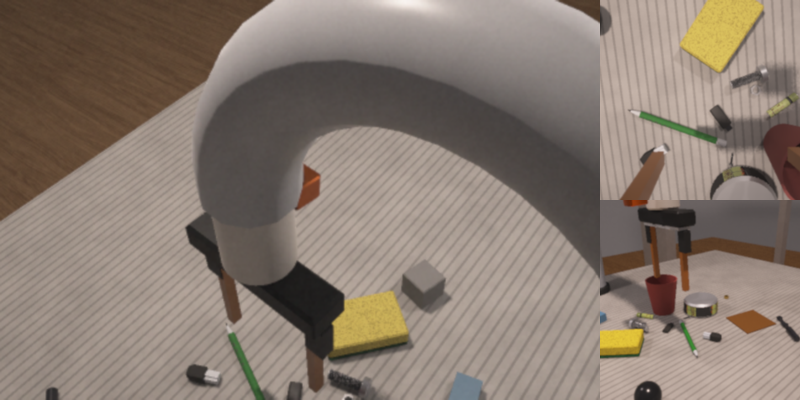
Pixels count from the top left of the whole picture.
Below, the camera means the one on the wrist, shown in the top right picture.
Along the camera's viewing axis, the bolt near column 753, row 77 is 9.4 inches out.
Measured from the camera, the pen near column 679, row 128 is 10.0 inches away.
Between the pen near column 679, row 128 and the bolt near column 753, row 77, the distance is 4.5 inches.
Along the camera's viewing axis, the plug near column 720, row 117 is 9.9 inches out.
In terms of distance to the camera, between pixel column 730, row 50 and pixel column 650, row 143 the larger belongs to pixel column 650, row 143.
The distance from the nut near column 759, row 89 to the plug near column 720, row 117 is 2.4 inches.
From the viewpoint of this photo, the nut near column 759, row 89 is 9.9 inches away.
